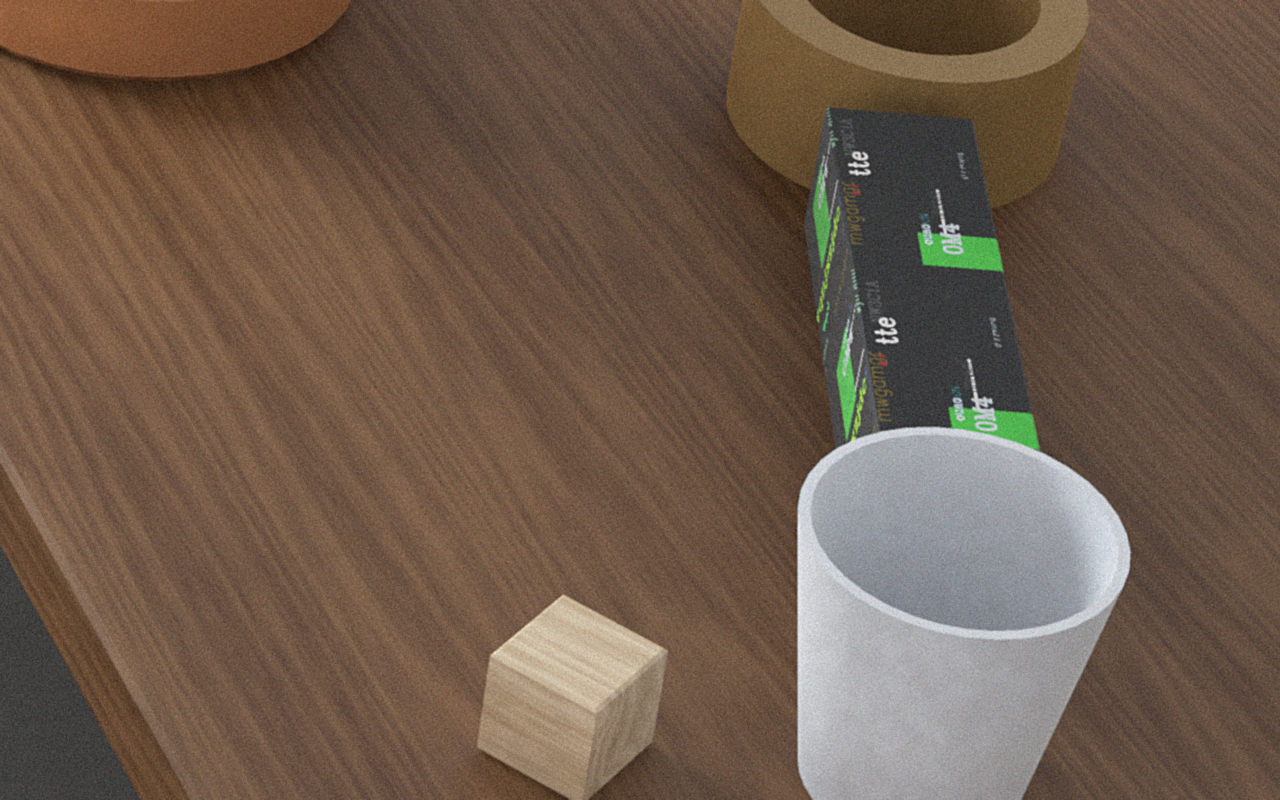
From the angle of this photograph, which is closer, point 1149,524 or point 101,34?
point 1149,524

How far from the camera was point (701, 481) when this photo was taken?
1.170 metres

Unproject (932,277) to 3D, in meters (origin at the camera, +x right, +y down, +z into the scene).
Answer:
(0.082, -0.034, 1.186)

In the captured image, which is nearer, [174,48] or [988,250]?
[988,250]

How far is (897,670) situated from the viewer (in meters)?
1.017

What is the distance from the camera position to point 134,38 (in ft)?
4.196

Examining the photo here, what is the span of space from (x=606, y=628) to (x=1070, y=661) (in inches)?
4.67

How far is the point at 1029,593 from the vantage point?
42.35 inches

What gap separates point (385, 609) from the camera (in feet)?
3.635

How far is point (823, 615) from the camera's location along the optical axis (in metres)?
1.027

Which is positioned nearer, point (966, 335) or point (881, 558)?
point (881, 558)

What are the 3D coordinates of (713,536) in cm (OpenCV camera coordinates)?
(2.0, 3.7, 115.1)

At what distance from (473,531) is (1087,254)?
24.5 centimetres

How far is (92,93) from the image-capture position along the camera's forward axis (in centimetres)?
128.4

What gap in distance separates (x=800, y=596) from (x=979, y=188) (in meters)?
0.222

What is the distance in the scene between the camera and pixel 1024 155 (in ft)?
4.244

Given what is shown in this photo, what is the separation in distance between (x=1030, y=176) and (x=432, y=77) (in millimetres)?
187
